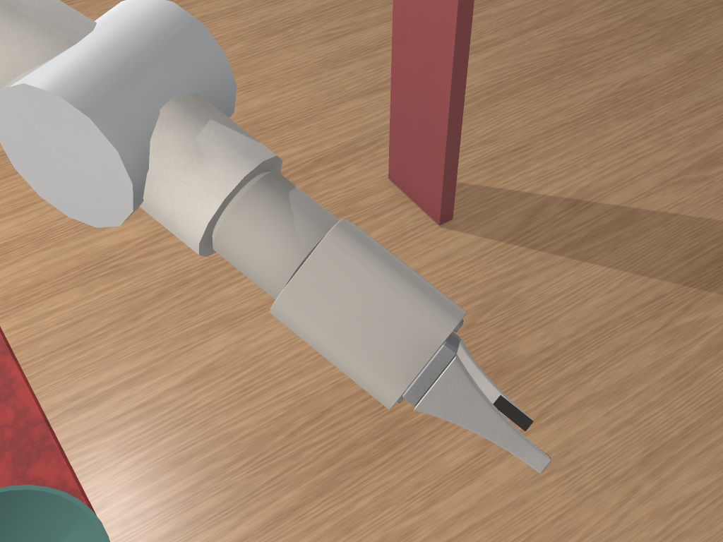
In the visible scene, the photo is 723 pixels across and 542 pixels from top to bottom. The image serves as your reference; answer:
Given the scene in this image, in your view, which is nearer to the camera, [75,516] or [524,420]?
[524,420]

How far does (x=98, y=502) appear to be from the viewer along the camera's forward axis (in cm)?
142.2

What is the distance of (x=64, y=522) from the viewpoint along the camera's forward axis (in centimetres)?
50.6

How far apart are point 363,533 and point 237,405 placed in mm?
330

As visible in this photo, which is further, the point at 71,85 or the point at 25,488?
the point at 25,488

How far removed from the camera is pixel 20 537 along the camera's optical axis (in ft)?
1.669

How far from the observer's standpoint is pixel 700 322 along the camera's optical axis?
168.6cm

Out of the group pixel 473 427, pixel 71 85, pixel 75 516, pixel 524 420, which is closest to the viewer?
pixel 473 427

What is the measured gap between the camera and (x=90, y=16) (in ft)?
8.117

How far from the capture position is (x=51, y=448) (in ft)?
1.829

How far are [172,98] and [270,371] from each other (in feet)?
4.157

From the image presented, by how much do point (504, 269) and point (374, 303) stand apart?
1.472m

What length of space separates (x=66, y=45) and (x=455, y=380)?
8.28 inches

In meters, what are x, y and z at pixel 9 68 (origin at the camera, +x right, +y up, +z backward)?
(-0.144, 0.083, -0.361)

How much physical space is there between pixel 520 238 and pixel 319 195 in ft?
1.466

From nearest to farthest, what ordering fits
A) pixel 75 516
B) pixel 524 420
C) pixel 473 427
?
pixel 473 427 → pixel 524 420 → pixel 75 516

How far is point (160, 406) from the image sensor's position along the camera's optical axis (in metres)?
1.553

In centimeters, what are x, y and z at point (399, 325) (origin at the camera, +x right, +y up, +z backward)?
(1.5, -2.1, -33.8)

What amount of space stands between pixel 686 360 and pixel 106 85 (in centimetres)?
147.0

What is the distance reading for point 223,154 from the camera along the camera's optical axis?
0.360 meters

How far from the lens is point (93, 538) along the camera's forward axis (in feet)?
1.621

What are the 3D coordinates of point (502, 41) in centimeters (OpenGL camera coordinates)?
(37.9, 61.6, -237.8)

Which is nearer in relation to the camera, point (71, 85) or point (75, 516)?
point (71, 85)
